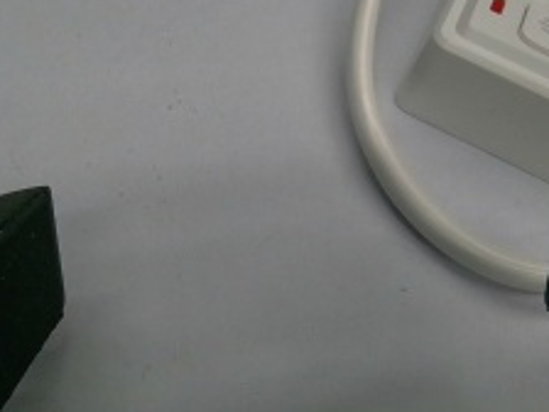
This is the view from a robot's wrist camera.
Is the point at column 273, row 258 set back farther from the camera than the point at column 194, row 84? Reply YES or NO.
NO
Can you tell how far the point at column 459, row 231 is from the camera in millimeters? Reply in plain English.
It's about 120 millimeters away.
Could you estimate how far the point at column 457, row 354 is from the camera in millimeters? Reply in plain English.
About 114 millimeters from the camera.
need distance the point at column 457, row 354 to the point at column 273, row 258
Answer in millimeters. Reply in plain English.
About 44 millimeters apart.
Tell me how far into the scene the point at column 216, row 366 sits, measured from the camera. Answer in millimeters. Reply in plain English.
Looks like 104 millimeters.
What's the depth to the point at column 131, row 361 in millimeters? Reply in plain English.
102 millimeters.
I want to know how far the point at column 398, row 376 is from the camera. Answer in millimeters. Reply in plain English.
Roughly 110 millimeters.
